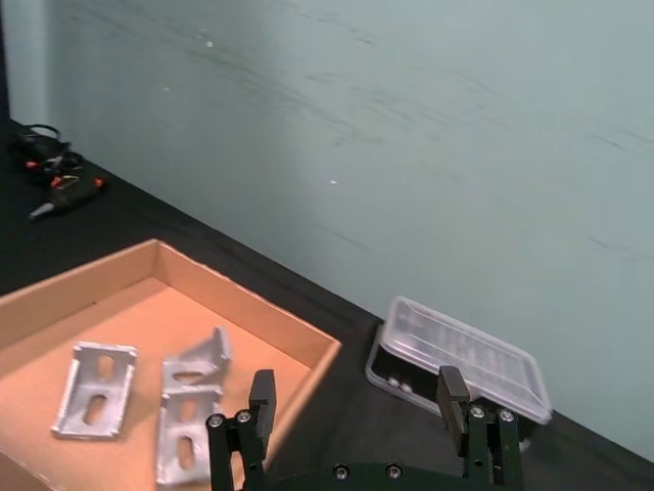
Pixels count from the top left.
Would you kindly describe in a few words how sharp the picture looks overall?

Slightly soft and grainy

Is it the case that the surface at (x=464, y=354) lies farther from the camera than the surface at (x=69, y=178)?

No

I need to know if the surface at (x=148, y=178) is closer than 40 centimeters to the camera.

No

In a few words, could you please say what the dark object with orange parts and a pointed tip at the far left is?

Possibly a hot glue gun

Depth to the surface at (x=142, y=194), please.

About 53.0 centimeters

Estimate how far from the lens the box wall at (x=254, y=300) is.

About 35.9 centimeters

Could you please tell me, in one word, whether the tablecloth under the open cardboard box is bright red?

Black

